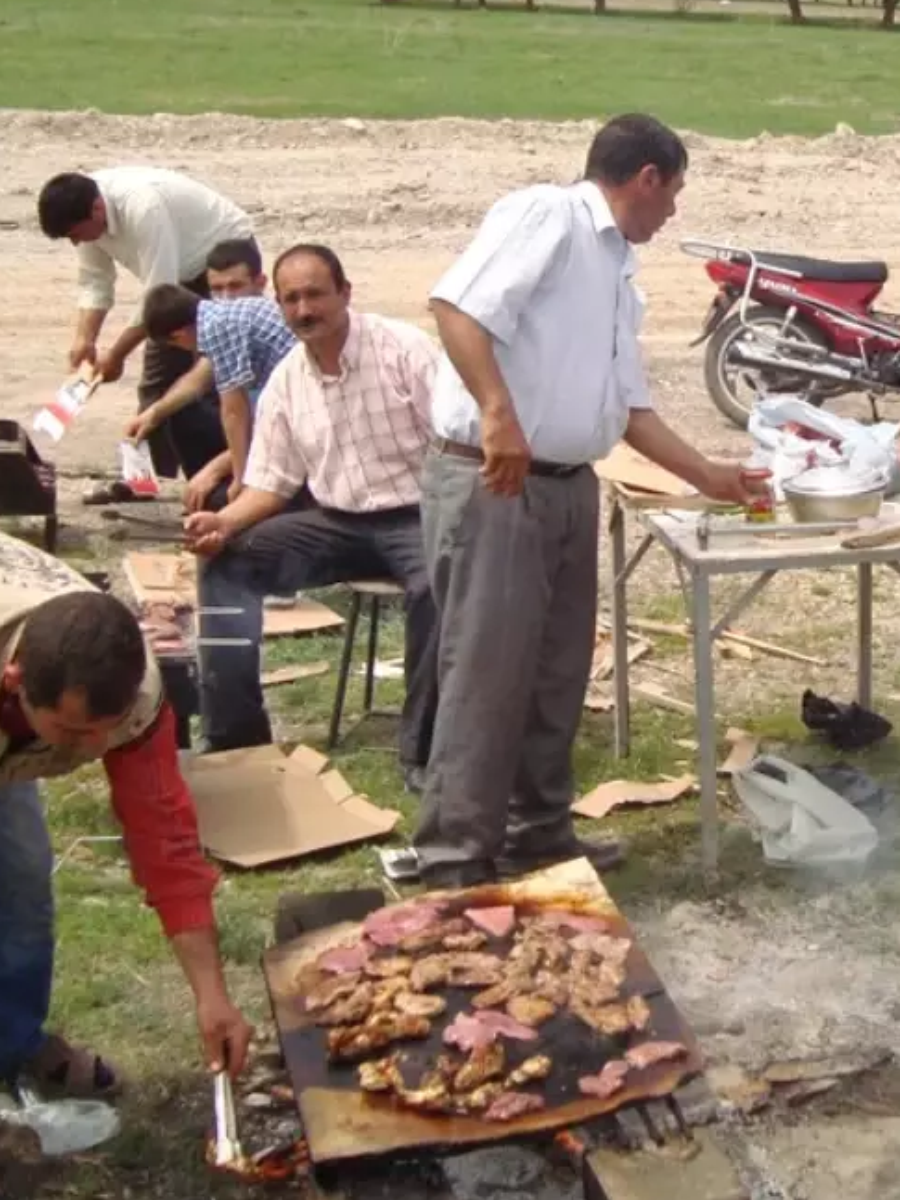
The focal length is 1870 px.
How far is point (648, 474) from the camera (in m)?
6.281
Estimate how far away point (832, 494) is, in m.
5.305
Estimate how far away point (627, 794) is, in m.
5.645
